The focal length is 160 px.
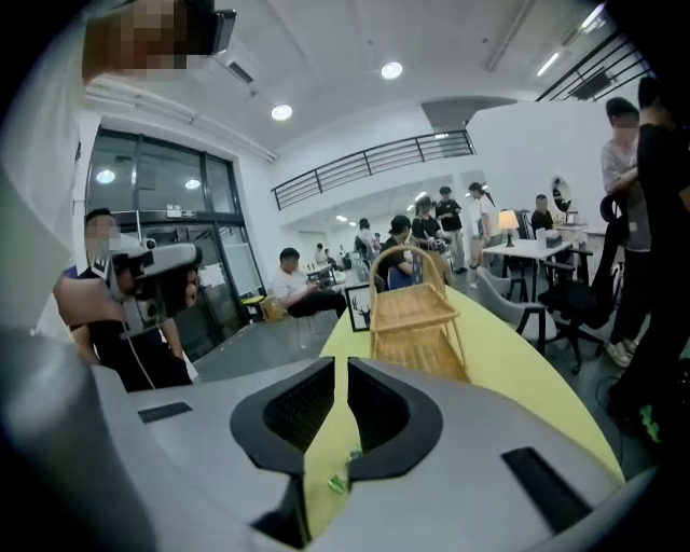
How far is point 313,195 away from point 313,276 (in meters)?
2.28

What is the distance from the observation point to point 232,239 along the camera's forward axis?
138.14 inches

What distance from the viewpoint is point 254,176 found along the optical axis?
3.88m

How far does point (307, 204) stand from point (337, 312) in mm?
3596

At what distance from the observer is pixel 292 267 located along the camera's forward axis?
6.006 feet

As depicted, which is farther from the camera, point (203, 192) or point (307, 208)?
point (307, 208)

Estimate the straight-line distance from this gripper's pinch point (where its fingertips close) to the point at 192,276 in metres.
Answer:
0.23

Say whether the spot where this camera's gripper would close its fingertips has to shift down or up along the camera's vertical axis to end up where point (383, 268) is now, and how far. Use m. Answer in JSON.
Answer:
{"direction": "up", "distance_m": 0.142}

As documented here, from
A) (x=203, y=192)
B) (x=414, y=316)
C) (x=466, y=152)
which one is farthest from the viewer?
(x=466, y=152)

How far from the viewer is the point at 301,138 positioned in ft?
13.18

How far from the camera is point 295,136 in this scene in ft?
12.81

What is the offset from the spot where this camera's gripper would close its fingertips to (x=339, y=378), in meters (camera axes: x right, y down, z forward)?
(-0.001, 0.257, 0.348)

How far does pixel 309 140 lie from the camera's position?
3986 mm

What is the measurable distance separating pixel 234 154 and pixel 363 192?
3567mm

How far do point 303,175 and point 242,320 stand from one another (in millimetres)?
4187

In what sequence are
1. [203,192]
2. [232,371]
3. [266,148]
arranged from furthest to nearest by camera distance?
[266,148] → [203,192] → [232,371]

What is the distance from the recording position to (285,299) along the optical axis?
1.72 meters

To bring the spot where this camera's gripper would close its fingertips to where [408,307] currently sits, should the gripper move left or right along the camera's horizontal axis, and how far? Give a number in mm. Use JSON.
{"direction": "right", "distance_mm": 165}

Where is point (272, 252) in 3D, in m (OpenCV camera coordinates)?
(-1.911, -0.693, 4.266)

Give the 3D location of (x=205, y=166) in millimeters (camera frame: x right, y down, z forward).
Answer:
(-3180, -2604, 2694)

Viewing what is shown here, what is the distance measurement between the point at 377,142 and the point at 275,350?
5.29 m

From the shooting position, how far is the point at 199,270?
2.56m

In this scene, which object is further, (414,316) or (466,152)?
(466,152)

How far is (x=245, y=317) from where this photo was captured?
334.6 cm

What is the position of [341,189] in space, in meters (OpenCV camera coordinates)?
(-0.014, -2.353, 4.010)

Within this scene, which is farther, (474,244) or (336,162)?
(336,162)

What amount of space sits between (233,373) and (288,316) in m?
1.75
